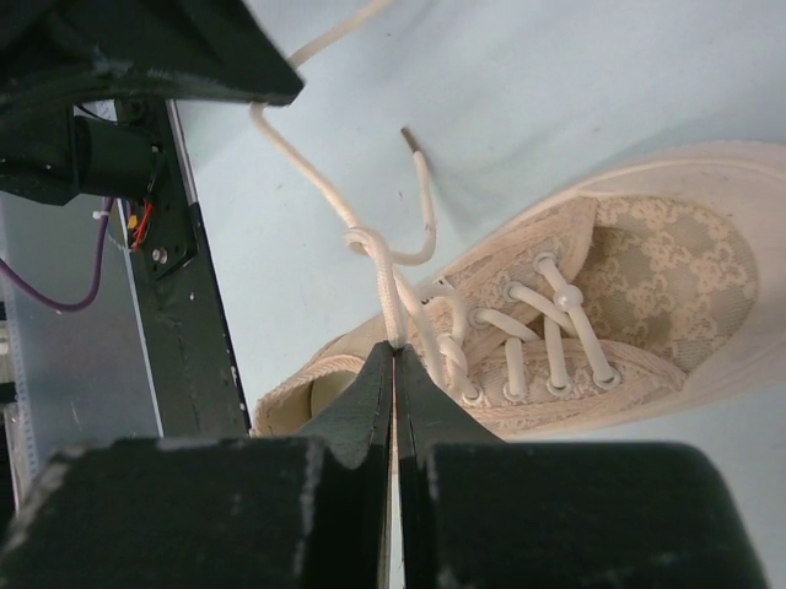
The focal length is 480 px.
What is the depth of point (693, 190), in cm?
14.8
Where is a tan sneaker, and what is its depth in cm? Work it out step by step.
Pixel: (661, 250)
Opposite edges: (592, 178), (640, 418)
Size in the image = sqrt((640 - 592)^2 + (418 - 178)^2) = 245 px
Actual size ≈ 8.7 cm
Distance = focal length * actual size / size in the image = 480 * 8.7 / 245 = 17.0 cm
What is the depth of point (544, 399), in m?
0.175
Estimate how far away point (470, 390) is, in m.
0.179
